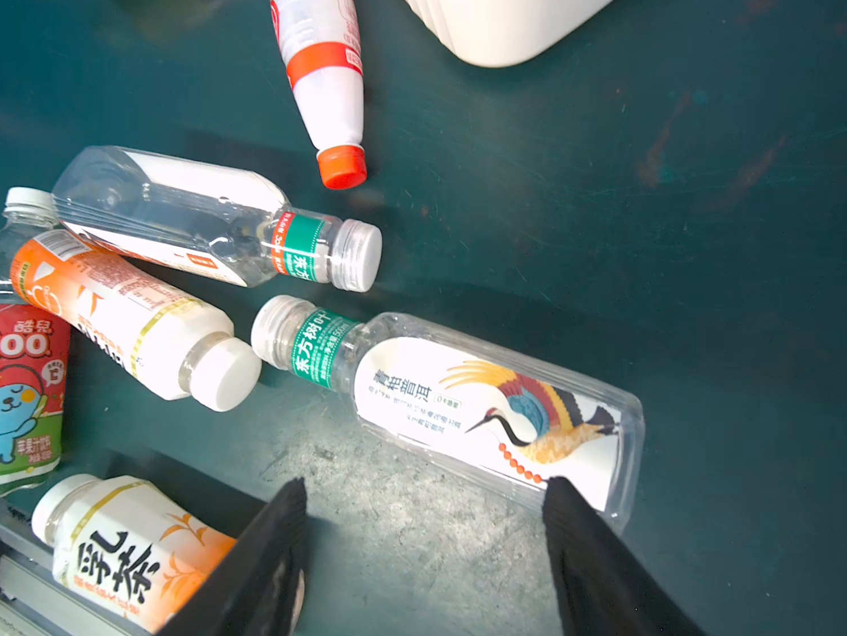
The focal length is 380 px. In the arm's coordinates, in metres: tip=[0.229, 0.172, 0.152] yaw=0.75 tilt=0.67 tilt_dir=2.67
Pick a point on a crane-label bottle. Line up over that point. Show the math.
Crane-label bottle: at (465, 392)
Going straight down, the gripper lands at: (459, 436)
Gap right in the picture ≈ 0.003 m
Gap up in the picture ≈ 0.018 m
Picture right, in the arm's axes = (cos(yaw), sin(yaw)) = (cos(0.75), sin(0.75)) = (0.732, 0.682)
Picture up, in the arm's axes = (-sin(yaw), cos(yaw)) = (-0.682, 0.732)
Move = gap right · picture right + gap up · picture up = 0.003 · (0.732, 0.682) + 0.018 · (-0.682, 0.732) = (-0.010, 0.015) m
New position = tip + move = (0.229, 0.172) + (-0.010, 0.015) = (0.219, 0.187) m
Length of the move = √((-0.010)² + 0.015²) = 0.018 m
Lined up before moving (within 0.02 m)? 0.018 < 0.02, so yes
